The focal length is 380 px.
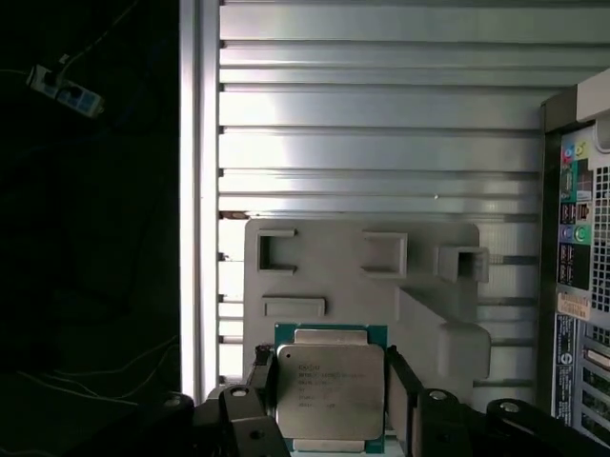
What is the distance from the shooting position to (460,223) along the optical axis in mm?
350

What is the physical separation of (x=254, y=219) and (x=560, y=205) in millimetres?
276

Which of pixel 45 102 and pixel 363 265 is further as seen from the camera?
pixel 45 102

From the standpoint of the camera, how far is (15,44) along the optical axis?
1.17 meters

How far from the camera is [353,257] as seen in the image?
35.0 cm

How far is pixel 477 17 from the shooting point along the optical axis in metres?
0.34

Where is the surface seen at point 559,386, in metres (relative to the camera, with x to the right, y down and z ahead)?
(0.235, 0.138, 0.342)

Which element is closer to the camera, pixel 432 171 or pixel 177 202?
pixel 432 171

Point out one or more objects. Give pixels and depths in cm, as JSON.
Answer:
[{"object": "cpu", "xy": [330, 390], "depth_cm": 14.6}, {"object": "grey fixture plate", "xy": [361, 285], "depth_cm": 35.1}]

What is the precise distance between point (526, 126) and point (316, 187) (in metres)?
0.20

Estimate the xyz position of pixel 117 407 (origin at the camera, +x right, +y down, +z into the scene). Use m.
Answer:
(-0.606, 0.560, 1.221)

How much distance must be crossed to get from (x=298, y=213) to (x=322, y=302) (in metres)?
0.09

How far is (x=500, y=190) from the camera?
13.87 inches

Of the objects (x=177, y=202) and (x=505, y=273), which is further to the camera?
(x=177, y=202)

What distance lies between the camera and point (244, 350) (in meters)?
0.36

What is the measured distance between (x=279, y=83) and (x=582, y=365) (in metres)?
0.37

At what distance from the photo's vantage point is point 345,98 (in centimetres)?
35.1

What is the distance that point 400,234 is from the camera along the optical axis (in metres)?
0.31
